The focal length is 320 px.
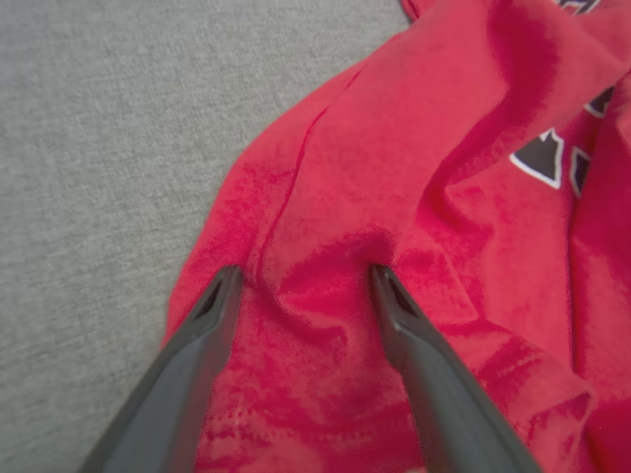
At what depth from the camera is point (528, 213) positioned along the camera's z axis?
0.132m

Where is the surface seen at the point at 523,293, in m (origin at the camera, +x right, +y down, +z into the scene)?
(0.078, 0.021, 0.119)

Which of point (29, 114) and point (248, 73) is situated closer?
point (29, 114)

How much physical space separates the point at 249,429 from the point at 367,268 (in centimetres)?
5.7

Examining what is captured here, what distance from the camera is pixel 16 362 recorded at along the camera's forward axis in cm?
7.5

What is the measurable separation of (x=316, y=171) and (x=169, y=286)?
5.4 centimetres

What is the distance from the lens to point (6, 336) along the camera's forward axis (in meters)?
0.076

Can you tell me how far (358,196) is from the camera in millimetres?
92

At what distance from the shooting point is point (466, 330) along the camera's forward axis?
0.104m

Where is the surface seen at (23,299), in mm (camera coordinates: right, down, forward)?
(-76, 16, 80)

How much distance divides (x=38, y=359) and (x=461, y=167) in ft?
0.468

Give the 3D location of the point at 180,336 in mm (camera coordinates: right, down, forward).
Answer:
(-32, 24, 74)

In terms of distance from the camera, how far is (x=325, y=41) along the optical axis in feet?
0.459

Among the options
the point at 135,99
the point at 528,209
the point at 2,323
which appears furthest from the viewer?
the point at 528,209

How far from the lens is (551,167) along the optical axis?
5.61 inches

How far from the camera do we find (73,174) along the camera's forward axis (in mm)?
93

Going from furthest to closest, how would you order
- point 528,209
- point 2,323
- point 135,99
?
point 528,209, point 135,99, point 2,323

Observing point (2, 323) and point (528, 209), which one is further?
point (528, 209)

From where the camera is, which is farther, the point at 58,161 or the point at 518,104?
the point at 518,104

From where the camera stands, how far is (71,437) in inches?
2.91

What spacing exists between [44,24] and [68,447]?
132 mm

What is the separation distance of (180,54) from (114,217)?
6.6cm

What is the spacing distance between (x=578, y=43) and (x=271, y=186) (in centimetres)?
11.6
